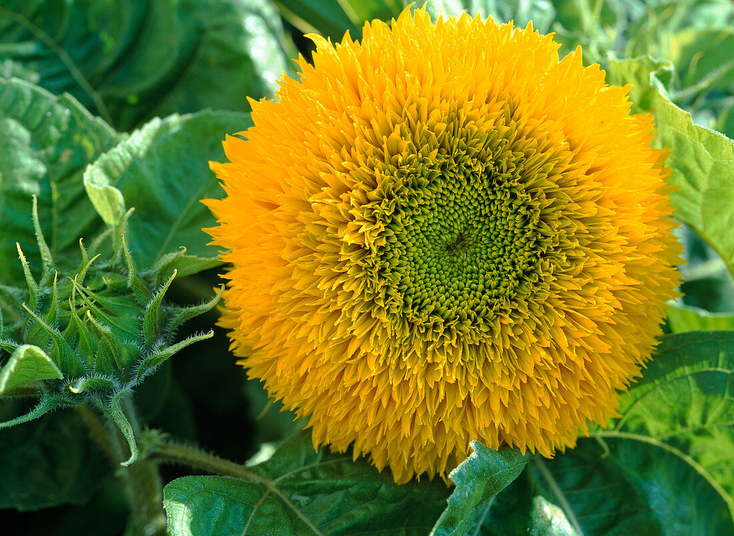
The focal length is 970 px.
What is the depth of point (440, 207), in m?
0.30
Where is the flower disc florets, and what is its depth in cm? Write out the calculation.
Position in the image: (446, 241)
Opposite edges: (215, 241), (674, 241)
Span in the image = 674 − 215 = 459 px
Physical span ≈ 13.8 cm
Depth = focal length × physical span ÷ span in the image = 970 × 13.8 ÷ 459 = 29.2 cm
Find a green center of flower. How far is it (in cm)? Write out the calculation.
Position in the image: (462, 227)
Opposite edges: (396, 311), (534, 139)
Span in the image = √((534 − 396)² + (311 − 139)²) = 221 px
Physical span ≈ 6.7 cm
Depth = focal length × physical span ÷ span in the image = 970 × 6.7 ÷ 221 = 29.4 cm
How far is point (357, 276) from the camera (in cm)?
28.6
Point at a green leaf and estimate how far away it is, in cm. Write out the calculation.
Position in the image: (302, 498)
Opposite edges: (163, 500), (446, 496)
Span in the image = √((446 − 163)² + (500 − 496)²) = 283 px
Physical span ≈ 9.3 cm
Depth = focal length × physical span ÷ span in the image = 970 × 9.3 ÷ 283 = 31.9 cm
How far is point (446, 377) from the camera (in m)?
0.29
